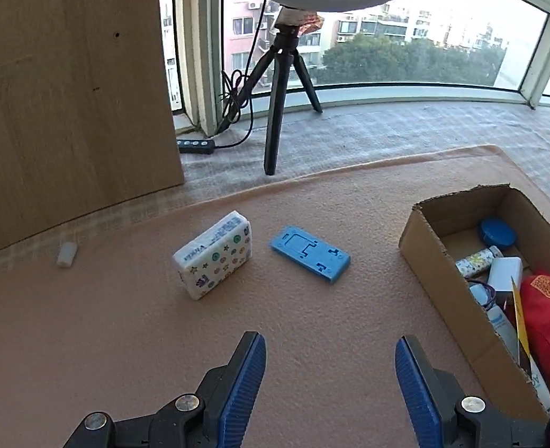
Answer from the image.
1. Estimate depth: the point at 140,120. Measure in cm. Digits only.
34.9
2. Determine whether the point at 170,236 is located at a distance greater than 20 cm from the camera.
yep
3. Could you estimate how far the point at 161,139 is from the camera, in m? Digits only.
0.374
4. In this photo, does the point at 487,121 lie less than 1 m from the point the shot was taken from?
yep
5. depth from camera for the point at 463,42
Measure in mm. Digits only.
571
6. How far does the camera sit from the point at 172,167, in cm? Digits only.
39.9
